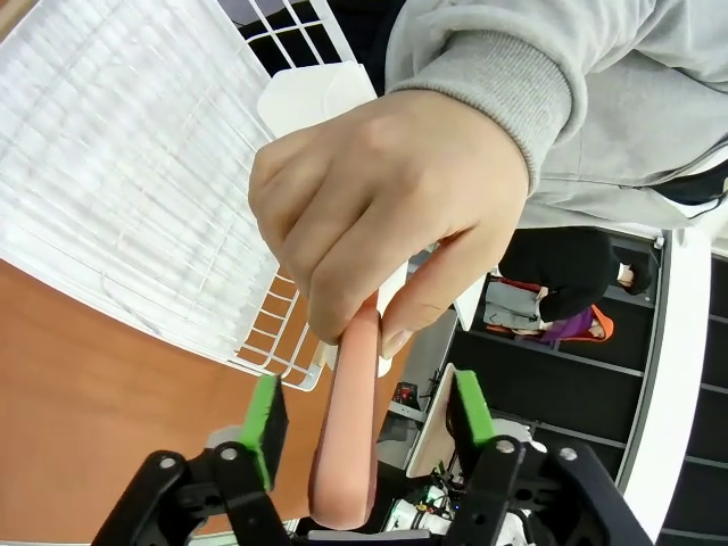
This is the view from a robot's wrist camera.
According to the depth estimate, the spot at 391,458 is 257.1 cm from the camera.
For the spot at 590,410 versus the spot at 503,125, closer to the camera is the spot at 503,125.
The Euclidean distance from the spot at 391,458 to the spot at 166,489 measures 274.8 cm.
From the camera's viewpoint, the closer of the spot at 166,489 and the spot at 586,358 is the spot at 166,489.
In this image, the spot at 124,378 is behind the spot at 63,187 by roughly 9.4 cm.
